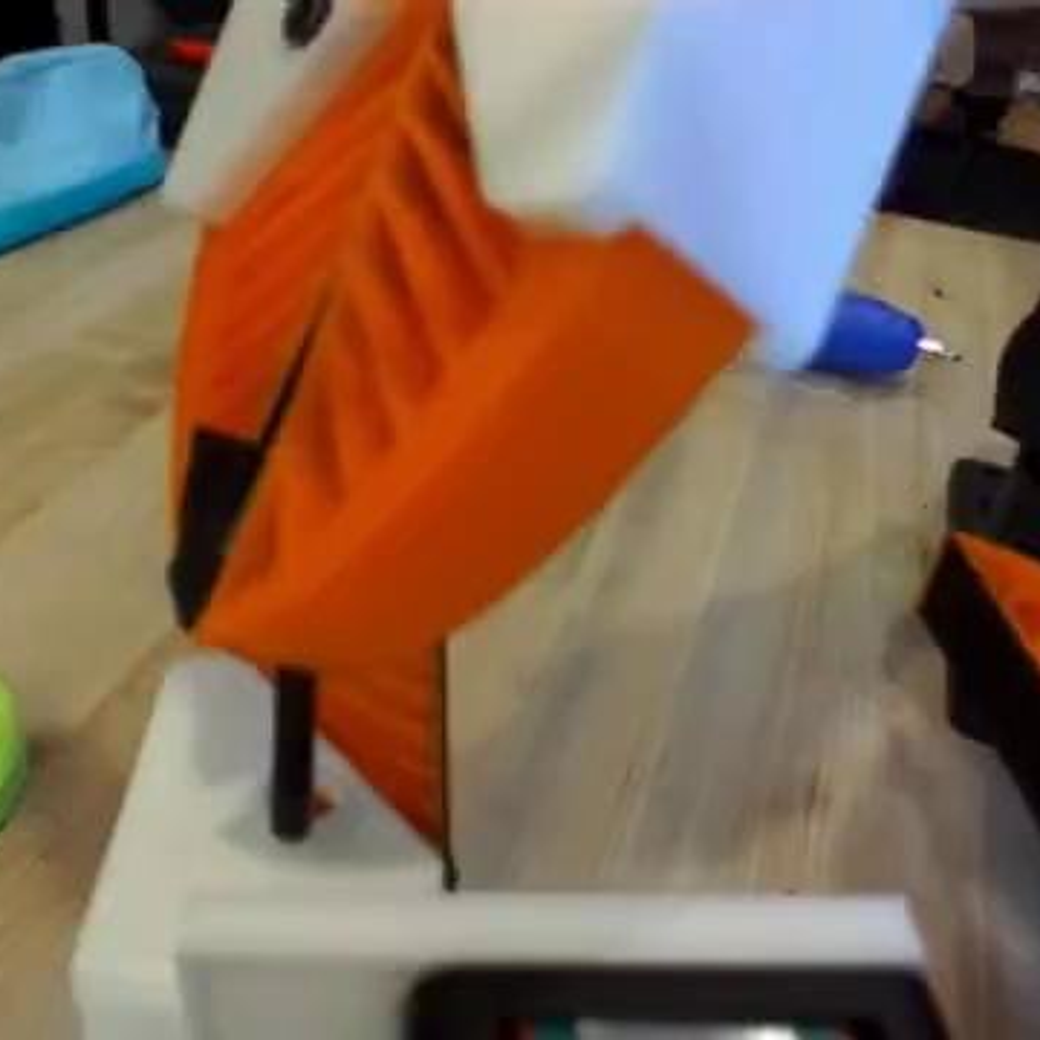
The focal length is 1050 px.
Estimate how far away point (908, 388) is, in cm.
61.3
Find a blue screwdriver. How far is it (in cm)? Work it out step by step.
Location: (862, 330)
Edges: (870, 383), (904, 313)
Size in pixels = sqrt((904 - 870)^2 + (383 - 313)^2) = 78 px
Real size ≈ 4.2 cm
Depth = focal length * real size / size in pixels = 1050 * 4.2 / 78 = 56.5 cm
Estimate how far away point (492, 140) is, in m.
0.10
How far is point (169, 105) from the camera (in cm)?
80.8
